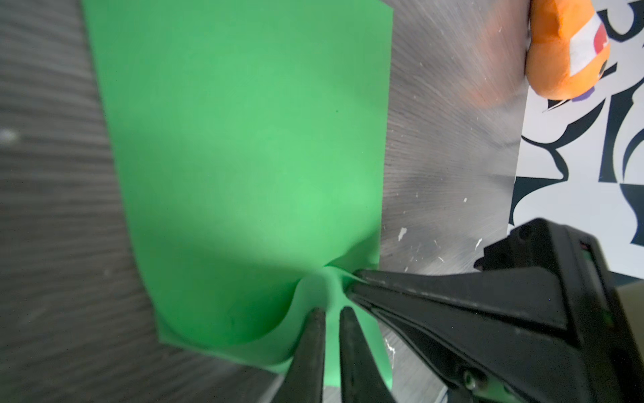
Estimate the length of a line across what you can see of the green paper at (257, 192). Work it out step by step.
Physical size: about 10.0 cm
Endpoints: (121, 192), (381, 192)
Size in the image = 381 - 121 = 260 px
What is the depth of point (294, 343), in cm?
8.5
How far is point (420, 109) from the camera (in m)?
0.141
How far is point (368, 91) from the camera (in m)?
0.100
